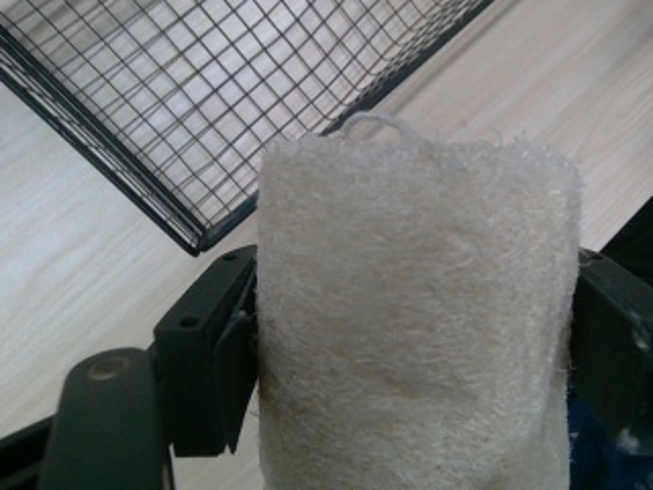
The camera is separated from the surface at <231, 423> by 8 cm.
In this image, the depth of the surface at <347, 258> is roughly 7 cm.
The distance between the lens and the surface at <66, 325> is 25 cm.
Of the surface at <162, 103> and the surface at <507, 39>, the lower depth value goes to the surface at <162, 103>.
